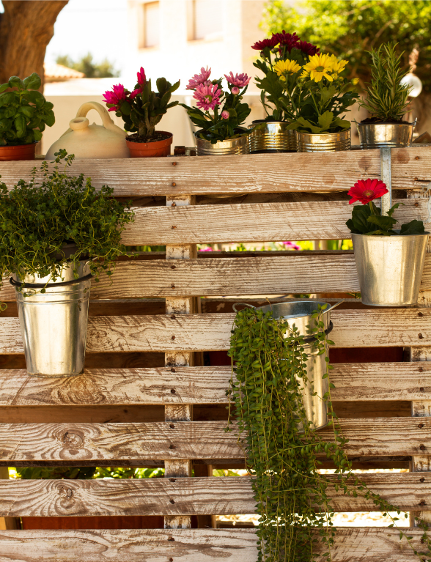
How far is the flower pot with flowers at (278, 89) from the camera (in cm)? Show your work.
Endpoints: (284, 30), (282, 152)
Real span ≈ 23.6 cm
Span in the image = √((284 - 282)² + (152 - 30)²) = 122 px
Focal length ≈ 1640 px
Depth = focal length × real span / span in the image = 1640 × 23.6 / 122 = 317.2 cm
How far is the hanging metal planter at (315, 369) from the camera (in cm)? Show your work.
Endpoints: (269, 304), (326, 425)
Real span ≈ 24.8 cm
Span in the image = √((326 - 269)² + (425 - 304)²) = 134 px
Depth = focal length × real span / span in the image = 1640 × 24.8 / 134 = 303.5 cm
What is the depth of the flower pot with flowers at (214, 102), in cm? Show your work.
Endpoints: (209, 68), (209, 154)
Real span ≈ 16.4 cm
Span in the image = 154 - 68 = 86 px
Depth = focal length × real span / span in the image = 1640 × 16.4 / 86 = 312.7 cm
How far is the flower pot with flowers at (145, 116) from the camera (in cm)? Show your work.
Endpoints: (141, 67), (141, 157)
Real span ≈ 17.2 cm
Span in the image = 157 - 67 = 90 px
Depth = focal length × real span / span in the image = 1640 × 17.2 / 90 = 313.4 cm
